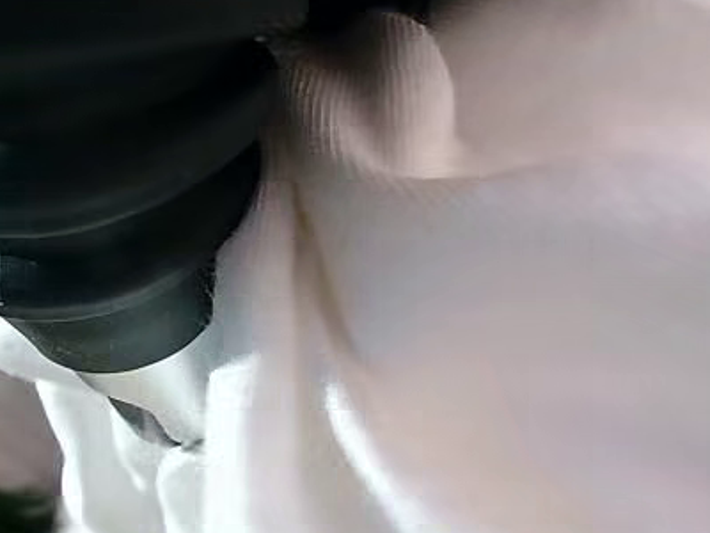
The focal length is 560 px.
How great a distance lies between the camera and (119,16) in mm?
53

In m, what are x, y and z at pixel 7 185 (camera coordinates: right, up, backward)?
(-0.034, 0.008, -0.056)

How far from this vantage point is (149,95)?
6.1 centimetres

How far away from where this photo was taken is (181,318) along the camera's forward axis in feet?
0.236

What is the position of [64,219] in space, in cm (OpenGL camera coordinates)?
(-3.0, 0.5, -6.0)

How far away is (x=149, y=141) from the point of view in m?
0.062

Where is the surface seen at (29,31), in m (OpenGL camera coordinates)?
(-0.027, 0.019, -0.050)

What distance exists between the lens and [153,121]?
0.062 meters

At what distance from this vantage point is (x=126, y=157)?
61 millimetres

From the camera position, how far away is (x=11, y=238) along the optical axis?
6.4 cm

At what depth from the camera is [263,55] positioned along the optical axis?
7.2cm

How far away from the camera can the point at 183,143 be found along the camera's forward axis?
6.5cm
